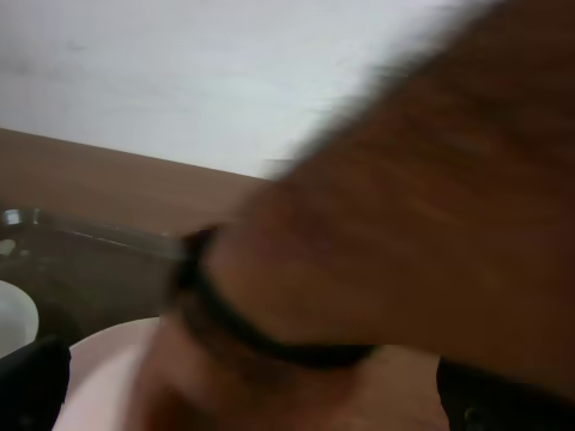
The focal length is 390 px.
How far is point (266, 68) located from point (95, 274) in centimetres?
38.3

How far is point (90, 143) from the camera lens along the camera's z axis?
71.1cm

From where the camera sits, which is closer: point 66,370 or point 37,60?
point 66,370

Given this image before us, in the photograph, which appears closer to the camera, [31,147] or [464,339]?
[464,339]

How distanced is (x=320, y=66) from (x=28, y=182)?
465 millimetres

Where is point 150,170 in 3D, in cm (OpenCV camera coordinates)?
(-23.3, -7.6, 64.1)

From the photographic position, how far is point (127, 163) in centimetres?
65.5

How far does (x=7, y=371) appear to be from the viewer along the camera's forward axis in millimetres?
68

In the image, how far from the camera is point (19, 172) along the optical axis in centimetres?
57.0

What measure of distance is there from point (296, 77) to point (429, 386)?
0.439m

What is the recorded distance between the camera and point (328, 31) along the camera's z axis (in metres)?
0.542

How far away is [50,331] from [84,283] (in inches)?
2.58

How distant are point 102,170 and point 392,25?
1.596 ft

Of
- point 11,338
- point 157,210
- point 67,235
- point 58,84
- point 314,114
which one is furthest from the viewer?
point 58,84

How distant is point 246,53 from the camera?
57.8 centimetres

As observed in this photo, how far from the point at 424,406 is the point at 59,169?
60.3 centimetres

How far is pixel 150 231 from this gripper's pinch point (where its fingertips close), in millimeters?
410

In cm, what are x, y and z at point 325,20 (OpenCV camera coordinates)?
(5.1, -26.7, 53.7)

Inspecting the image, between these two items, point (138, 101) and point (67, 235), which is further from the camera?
point (138, 101)

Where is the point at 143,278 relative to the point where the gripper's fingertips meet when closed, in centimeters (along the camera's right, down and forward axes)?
(-13.8, 3.0, 28.9)

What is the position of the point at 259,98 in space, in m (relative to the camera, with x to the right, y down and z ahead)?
(-0.045, -0.182, 0.605)

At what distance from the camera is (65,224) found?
0.442 meters

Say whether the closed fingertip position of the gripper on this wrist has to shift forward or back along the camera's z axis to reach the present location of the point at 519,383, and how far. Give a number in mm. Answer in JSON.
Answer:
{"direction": "back", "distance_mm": 21}

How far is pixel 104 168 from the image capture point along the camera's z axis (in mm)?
623

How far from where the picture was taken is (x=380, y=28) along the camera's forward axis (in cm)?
52.7

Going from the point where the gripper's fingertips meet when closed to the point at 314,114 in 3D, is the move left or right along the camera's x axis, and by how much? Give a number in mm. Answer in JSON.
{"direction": "right", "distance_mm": 49}

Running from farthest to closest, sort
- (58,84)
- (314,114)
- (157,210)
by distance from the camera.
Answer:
(58,84)
(314,114)
(157,210)
